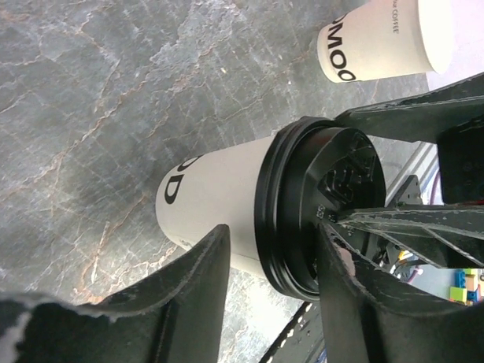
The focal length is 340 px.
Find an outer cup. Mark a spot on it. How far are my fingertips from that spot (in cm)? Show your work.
Where the fingertips would meet: pixel (270, 232), depth ≈ 14.9 cm
Outer cup: pixel (386, 41), depth ≈ 29.9 cm
Ahead = object depth − fingertip depth = 29.9 − 14.9 = 15.0 cm
Right of the fingertips ≈ 10.1 cm
Down from the fingertips ≈ -15.0 cm
Straight-line distance = √(ahead² + right² + down²) = √(15.0² + 10.1² + (-15.0)²) = 23.5 cm
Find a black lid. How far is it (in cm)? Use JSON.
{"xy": [322, 175], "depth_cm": 14.3}
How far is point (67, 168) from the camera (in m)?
0.180
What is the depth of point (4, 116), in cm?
16.0
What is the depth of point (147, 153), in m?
0.215
